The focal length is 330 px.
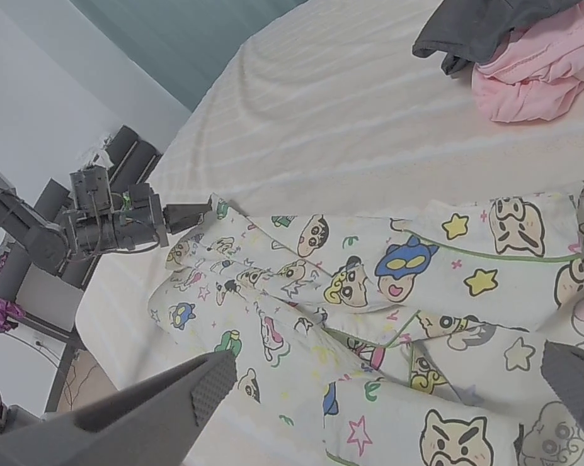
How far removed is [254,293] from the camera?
14.48 inches

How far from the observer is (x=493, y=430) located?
127 mm

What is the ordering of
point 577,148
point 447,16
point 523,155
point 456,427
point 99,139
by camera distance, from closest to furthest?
point 456,427 < point 577,148 < point 523,155 < point 447,16 < point 99,139

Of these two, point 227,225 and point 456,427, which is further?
point 227,225

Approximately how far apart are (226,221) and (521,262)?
0.424 metres

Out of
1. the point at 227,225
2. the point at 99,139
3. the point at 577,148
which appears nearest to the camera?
the point at 577,148

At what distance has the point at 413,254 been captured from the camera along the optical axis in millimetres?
233

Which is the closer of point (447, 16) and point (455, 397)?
point (455, 397)

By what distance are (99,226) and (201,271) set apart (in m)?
0.162

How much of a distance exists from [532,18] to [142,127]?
9.186 feet

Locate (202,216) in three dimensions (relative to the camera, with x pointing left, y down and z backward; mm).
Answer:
(150, -26, -557)

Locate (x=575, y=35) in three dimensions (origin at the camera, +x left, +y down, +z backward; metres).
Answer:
(-0.235, -0.169, -0.176)

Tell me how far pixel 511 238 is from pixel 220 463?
0.357m

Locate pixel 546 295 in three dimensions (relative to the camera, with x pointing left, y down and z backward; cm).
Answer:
(-13.7, 3.9, -14.4)

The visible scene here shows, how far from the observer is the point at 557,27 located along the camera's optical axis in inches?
7.33

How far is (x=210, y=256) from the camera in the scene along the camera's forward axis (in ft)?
1.579

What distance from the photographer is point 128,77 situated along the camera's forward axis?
238.1 centimetres

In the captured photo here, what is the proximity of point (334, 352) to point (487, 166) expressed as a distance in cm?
21.1

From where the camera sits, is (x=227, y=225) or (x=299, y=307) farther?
(x=227, y=225)

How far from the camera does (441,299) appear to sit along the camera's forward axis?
0.649 feet

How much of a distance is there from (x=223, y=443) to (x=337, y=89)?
540mm

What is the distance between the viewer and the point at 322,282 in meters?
0.326

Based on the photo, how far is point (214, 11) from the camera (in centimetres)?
168.9
